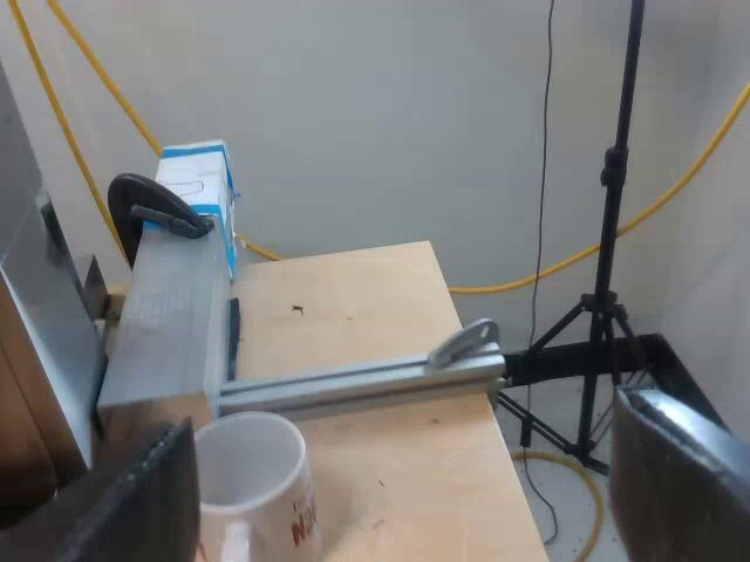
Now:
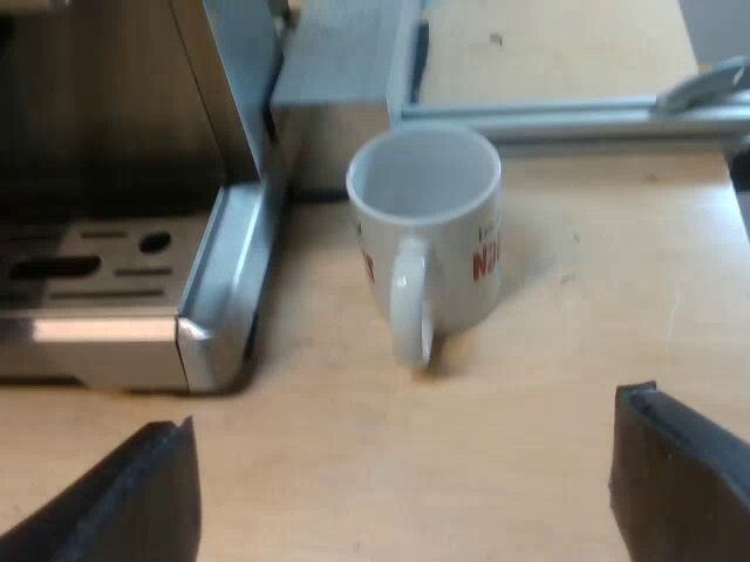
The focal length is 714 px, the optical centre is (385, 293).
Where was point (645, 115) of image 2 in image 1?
[420, 370]
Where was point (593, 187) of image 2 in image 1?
[390, 435]
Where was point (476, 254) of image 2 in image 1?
[294, 524]
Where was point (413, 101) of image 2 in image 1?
[230, 377]
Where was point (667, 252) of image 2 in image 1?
[454, 486]
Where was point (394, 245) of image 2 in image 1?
[221, 532]
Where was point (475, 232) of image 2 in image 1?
[289, 506]
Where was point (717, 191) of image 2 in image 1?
[486, 426]
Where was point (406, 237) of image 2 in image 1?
[230, 523]
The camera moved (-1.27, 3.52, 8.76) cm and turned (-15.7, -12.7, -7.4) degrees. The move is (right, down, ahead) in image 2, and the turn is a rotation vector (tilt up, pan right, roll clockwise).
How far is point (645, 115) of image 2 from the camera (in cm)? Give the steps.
In image 1: (420, 370)
Lens distortion: small
Without the rotation = (420, 370) rotated by (15.7, 12.7, 7.4) degrees = (587, 187)
Parallax in y = 187 - 115 = 72 px
Pixels from centre = 187 - 293 = -106 px
Depth = (focal length * move down - pixels from centre * move ahead) / parallax = (714 * 3.52 - (-106) * 8.76) / 72 = (2513.28 - (-928.56)) / 72 = 3441.84 / 72 = 47.8 cm
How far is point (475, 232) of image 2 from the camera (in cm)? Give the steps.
In image 1: (289, 506)
Lens distortion: small
Without the rotation = (289, 506) rotated by (15.7, 12.7, 7.4) degrees = (436, 300)
Parallax in y = 300 - 232 = 68 px
Pixels from centre = 300 - 293 = 7 px
Depth = (focal length * move down - pixels from centre * move ahead) / parallax = (714 * 3.52 - 7 * 8.76) / 68 = (2513.28 - 61.32) / 68 = 2451.96 / 68 = 36.1 cm
